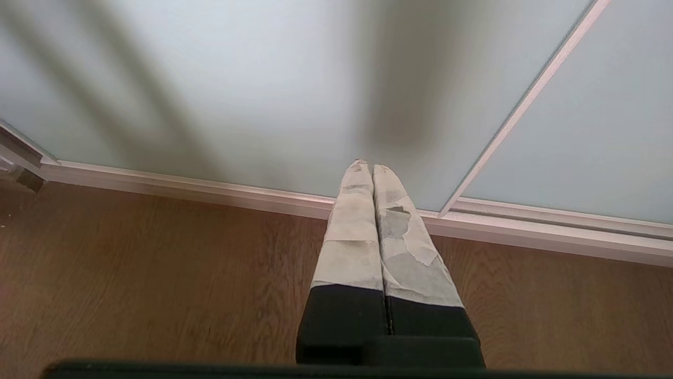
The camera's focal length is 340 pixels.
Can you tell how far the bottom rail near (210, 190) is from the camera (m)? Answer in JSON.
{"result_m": 0.747}

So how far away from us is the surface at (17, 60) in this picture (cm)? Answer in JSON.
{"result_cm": 46.5}

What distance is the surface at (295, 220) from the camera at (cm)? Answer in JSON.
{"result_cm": 78.2}

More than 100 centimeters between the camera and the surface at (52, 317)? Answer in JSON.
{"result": false}

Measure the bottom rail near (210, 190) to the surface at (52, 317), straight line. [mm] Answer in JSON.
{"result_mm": 394}

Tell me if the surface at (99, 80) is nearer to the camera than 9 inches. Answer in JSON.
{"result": false}

